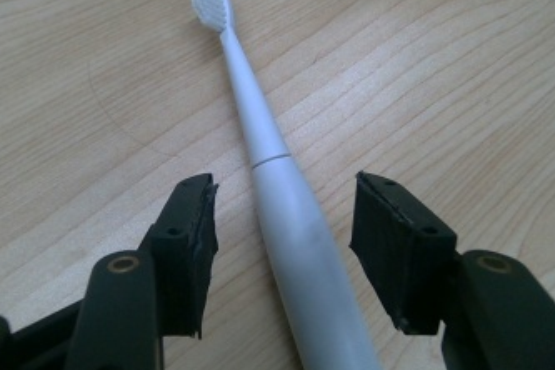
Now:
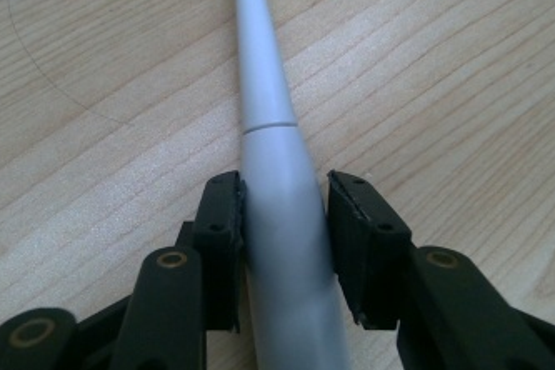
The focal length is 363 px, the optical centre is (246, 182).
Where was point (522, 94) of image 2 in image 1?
[483, 124]
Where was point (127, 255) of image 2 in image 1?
hidden
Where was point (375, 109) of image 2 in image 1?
[366, 139]
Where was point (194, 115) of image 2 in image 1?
[225, 148]
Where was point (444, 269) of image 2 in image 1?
on the gripper
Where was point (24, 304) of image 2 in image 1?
hidden
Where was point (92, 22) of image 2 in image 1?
[148, 82]
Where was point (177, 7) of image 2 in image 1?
[211, 68]
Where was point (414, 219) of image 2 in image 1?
hidden
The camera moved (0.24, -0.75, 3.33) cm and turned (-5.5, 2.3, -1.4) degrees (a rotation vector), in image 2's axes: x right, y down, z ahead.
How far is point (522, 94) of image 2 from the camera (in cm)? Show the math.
Match in image 1: (483, 124)
Lens distortion: small
Corrected for the turn = (483, 124) rotated by (5.5, -2.3, 1.4) degrees = (469, 95)
Shift in x = 469 - 522 = -53 px
Pixels from centre = 469 - 246 = 223 px
Depth = (focal length × move right - pixels from centre × move ahead) / shift = (363 × 0.24 - 223 × 3.33) / (-53) = (87.12 - 742.59) / (-53) = -655.47 / (-53) = 12.4 cm
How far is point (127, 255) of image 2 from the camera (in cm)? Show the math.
Match in image 1: hidden, so can't triangulate
Depth by eye ≈ 10.9 cm
